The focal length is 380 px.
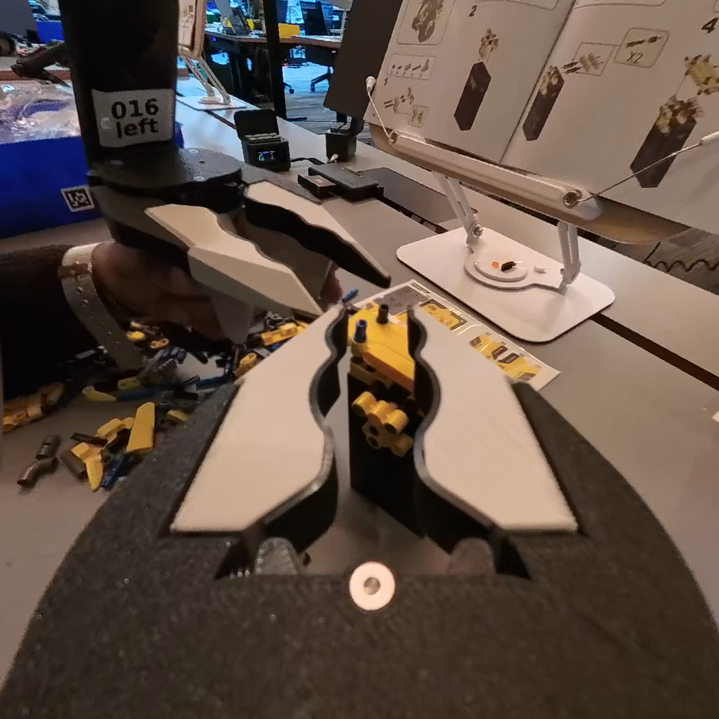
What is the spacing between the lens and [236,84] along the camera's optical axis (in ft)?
15.060

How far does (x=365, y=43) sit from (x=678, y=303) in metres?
0.450

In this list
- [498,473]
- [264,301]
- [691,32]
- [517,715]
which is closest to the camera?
[517,715]

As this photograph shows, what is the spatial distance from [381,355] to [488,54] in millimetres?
286

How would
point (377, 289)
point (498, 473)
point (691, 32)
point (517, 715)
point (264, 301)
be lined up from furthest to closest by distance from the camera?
point (377, 289)
point (691, 32)
point (264, 301)
point (498, 473)
point (517, 715)

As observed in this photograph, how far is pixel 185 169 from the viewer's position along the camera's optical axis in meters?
0.208

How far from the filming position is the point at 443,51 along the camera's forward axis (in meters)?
0.318

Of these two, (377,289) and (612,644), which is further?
(377,289)

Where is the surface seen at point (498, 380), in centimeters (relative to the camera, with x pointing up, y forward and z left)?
(-0.5, 9.5, -3.6)

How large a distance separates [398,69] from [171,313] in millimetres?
325

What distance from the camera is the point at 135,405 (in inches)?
11.76

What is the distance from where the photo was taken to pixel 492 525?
0.064 meters

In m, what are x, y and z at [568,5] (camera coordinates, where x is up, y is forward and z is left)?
(0.249, 0.250, -0.148)

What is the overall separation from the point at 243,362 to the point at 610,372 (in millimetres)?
320

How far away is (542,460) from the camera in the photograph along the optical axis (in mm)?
74

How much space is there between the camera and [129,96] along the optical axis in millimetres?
191

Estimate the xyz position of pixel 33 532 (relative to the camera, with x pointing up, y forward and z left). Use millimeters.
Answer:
(-98, 232, 185)

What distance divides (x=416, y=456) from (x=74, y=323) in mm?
281

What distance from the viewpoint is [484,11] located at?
0.284 meters

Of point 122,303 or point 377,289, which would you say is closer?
point 122,303

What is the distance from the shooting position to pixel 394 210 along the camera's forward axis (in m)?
0.584

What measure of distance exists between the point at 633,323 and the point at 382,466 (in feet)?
1.117
